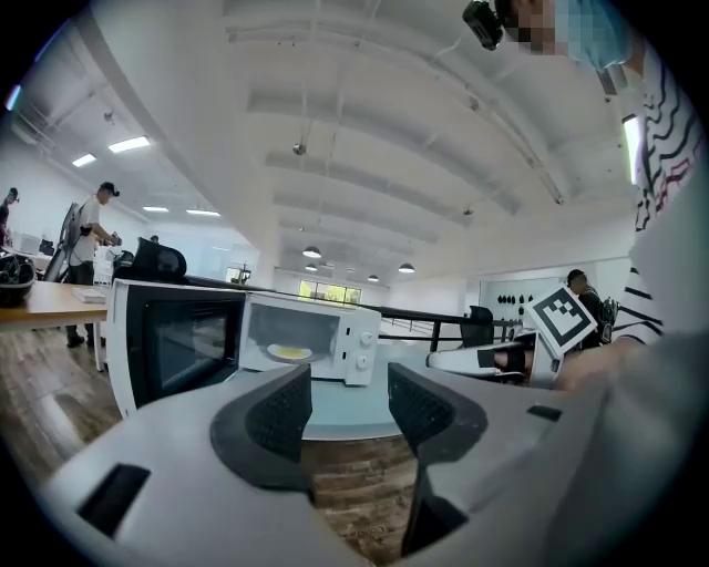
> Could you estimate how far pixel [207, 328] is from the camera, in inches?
Around 11.5 inches
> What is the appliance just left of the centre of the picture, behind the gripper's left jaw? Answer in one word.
Microwave
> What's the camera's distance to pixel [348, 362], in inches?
Around 19.6 inches
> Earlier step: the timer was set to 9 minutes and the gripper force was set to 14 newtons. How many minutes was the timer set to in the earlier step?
The timer was set to 9 minutes.
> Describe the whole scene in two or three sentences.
A gripper with dark, textured jaws points toward a pale table holding a white microwave with its door open and a plate with something yellow on it. The room is large and bright, with a white ceiling, hanging lamps and a wood-look floor. A few people are in the room, including one in a striped top close to the camera on the right.
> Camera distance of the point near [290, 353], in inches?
Around 20.9 inches
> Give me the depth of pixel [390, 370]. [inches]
Around 3.6 inches
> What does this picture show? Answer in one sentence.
It shows a wide fisheye view from a gripper facing an open microwave in a large white room with several people around.
